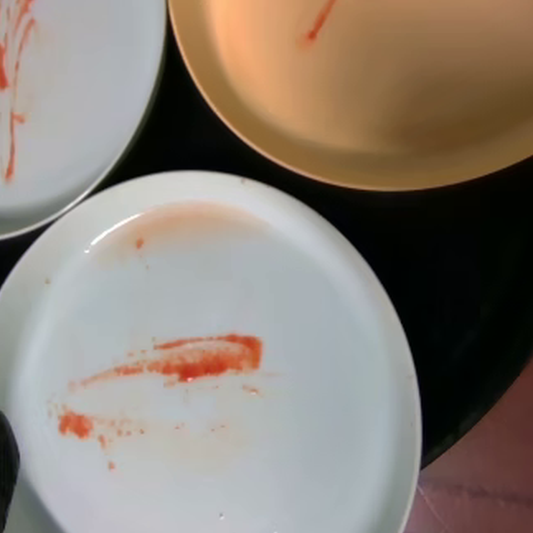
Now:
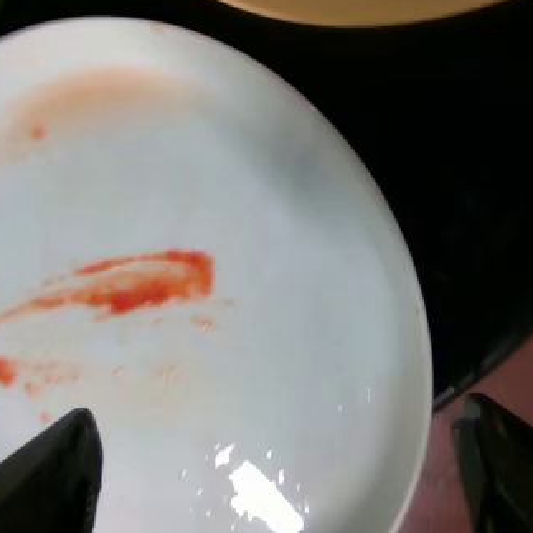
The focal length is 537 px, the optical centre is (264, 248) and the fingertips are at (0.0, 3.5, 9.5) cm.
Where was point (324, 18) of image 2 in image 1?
[356, 184]
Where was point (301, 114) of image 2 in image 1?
[337, 244]
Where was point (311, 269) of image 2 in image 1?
[335, 352]
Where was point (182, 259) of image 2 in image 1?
[239, 341]
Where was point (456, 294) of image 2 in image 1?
[440, 379]
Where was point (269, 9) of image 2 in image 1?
[321, 176]
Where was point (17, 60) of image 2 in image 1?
[138, 194]
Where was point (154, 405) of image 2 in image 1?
[204, 457]
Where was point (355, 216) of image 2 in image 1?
[369, 315]
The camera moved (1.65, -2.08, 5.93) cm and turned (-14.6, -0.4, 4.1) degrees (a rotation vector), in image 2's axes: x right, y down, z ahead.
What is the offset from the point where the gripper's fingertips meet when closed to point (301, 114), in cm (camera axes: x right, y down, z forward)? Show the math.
Match in image 1: (337, 244)
Lens distortion: small
Without the rotation = (337, 244) rotated by (14.6, 0.4, -4.1) degrees = (338, 98)
Parallax in x = 338 - 301 = 37 px
Pixels from centre = 338 - 264 = 74 px
Depth = (focal length * move right - pixels from centre * move ahead) / parallax = (537 * 1.65 - 74 * 5.93) / 37 = (886.05 - 438.82) / 37 = 447.23 / 37 = 12.1 cm
Right of the camera = (x - centre x) * depth / focal length = (301 - 264) * 12.1 / 537 = 0.8 cm
Down from the camera = (y - centre y) * depth / focal length = (114 - 248) * 12.1 / 537 = -3.0 cm
From the fingertips = (right, down, depth) - fingertips = (0.8, -3.0, 12.1) - (0.0, 3.5, 9.5) = (0.8, -6.5, 2.6) cm
If I closed now, would that point be between the fingertips? no
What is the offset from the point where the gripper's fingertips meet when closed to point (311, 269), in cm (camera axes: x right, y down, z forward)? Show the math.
Match in image 1: (335, 352)
Lens distortion: small
Without the rotation = (335, 352) rotated by (14.6, 0.4, -4.1) degrees = (340, 209)
Parallax in y = 209 - 269 = -60 px
Pixels from centre = 209 - 248 = -39 px
Depth = (focal length * move down - pixels from centre * move ahead) / parallax = (537 * (-2.08) - (-39) * 5.93) / (-60) = (-1116.96 - (-231.27)) / (-60) = -885.69 / (-60) = 14.8 cm
Right of the camera = (x - centre x) * depth / focal length = (311 - 264) * 14.8 / 537 = 1.3 cm
Down from the camera = (y - centre y) * depth / focal length = (269 - 248) * 14.8 / 537 = 0.6 cm
From the fingertips = (right, down, depth) - fingertips = (1.3, 0.6, 14.8) - (0.0, 3.5, 9.5) = (1.3, -2.9, 5.3) cm
If I closed now, would that point be between the fingertips? no
